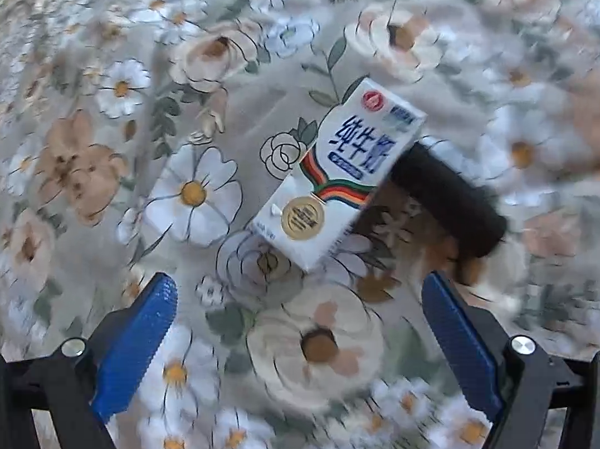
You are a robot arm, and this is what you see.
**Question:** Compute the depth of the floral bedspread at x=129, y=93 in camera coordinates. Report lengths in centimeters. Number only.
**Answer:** 29.7

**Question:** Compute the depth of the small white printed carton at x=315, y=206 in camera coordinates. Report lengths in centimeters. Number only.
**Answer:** 20.2

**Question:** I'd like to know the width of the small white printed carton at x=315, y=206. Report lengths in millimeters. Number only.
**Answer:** 48

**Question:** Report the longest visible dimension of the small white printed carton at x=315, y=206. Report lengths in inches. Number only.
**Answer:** 4.7

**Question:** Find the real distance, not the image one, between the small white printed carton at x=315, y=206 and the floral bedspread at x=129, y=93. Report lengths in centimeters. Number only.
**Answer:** 22.6

